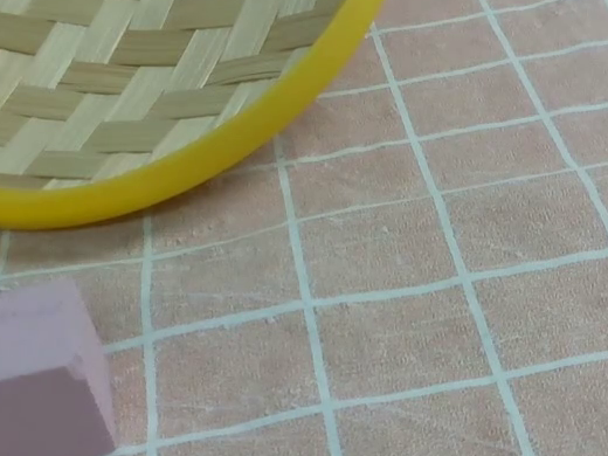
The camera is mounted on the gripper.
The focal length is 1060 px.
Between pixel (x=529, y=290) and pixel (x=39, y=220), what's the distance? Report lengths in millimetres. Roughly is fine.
164 mm
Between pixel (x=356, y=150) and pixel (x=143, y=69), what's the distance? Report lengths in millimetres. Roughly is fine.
92 mm
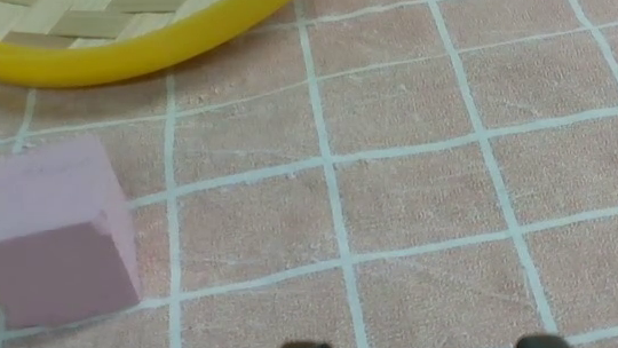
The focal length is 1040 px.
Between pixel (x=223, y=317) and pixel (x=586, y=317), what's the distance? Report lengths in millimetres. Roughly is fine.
96 mm
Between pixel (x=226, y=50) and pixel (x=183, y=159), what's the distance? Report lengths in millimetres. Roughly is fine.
59 mm
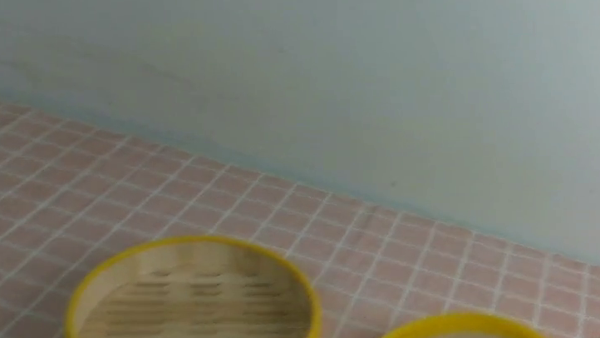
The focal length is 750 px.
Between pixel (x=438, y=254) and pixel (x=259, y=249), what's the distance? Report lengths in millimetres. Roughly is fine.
235 mm
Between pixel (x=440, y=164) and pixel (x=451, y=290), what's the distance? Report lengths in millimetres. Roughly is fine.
161 mm
